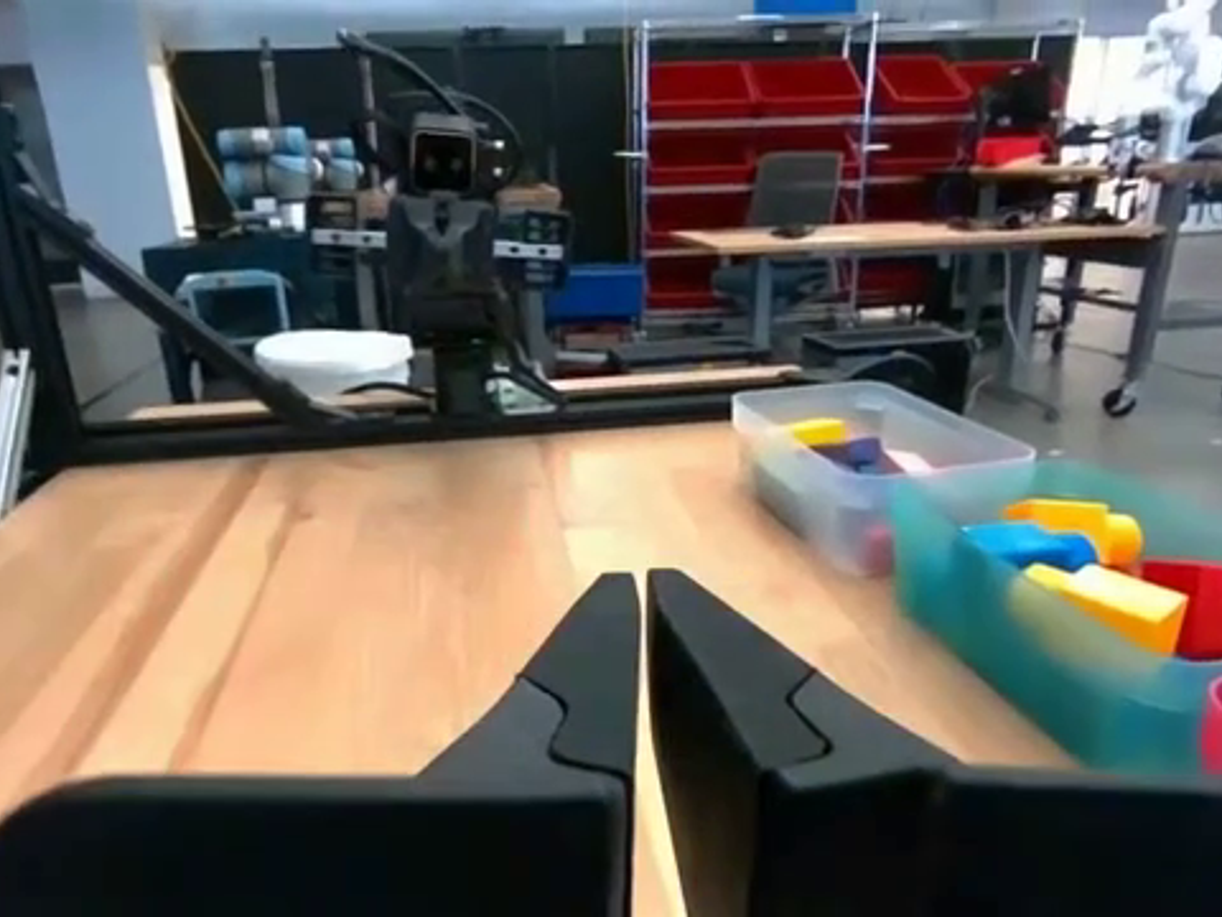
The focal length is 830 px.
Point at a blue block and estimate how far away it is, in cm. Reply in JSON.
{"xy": [1022, 543], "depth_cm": 37.6}
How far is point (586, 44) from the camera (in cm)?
425.8
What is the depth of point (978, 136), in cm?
393.3
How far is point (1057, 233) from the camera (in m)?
3.23
